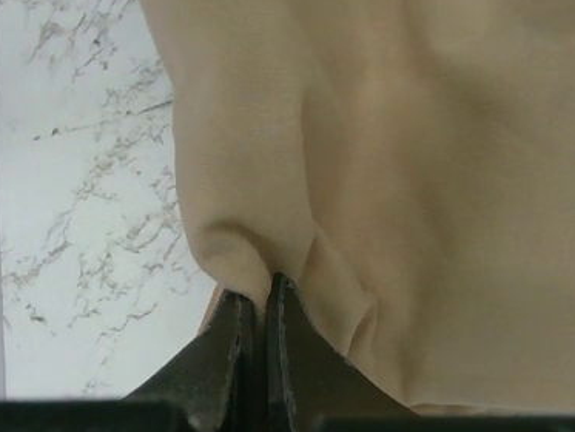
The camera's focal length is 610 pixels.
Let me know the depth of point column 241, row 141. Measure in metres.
0.138 m
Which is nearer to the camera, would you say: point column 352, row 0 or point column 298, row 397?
Point column 298, row 397
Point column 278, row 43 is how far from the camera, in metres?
0.147 m
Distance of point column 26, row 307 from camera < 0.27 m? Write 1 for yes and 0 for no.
0
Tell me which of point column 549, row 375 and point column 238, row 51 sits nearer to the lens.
Point column 238, row 51
